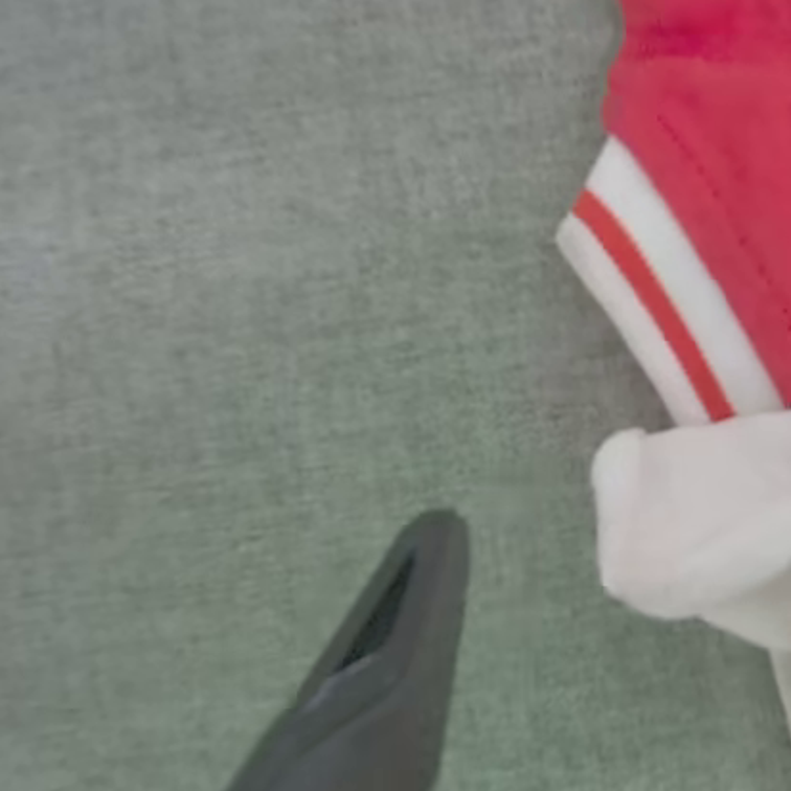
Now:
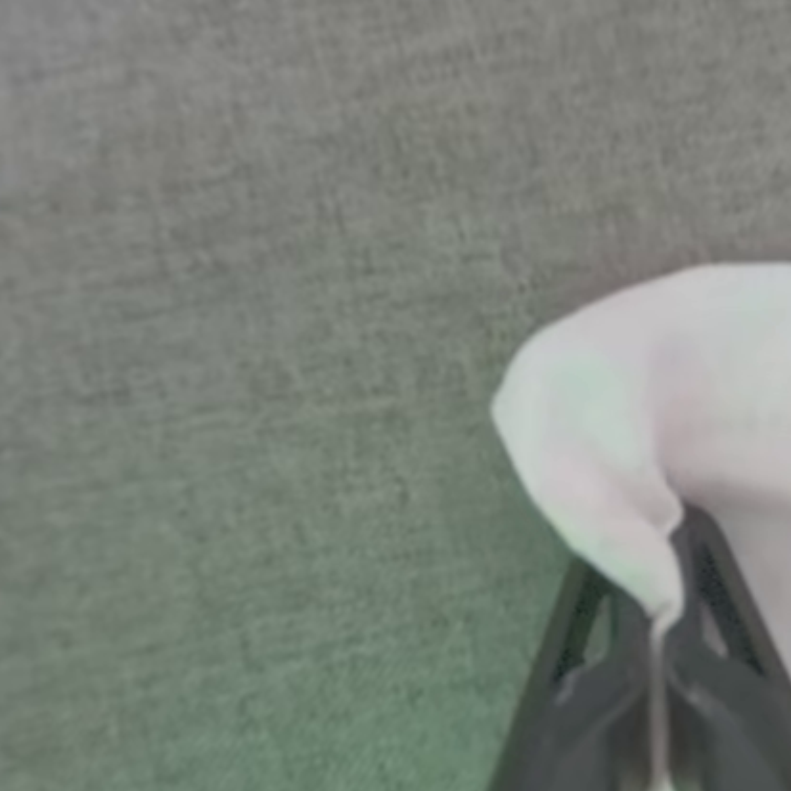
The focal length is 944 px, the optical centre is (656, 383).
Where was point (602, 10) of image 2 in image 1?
out of view
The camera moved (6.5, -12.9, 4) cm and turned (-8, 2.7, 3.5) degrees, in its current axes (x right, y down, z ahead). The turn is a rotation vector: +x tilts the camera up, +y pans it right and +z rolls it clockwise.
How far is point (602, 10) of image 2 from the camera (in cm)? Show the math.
Match in image 1: out of view, so can't triangulate
Depth ≈ 11.5 cm
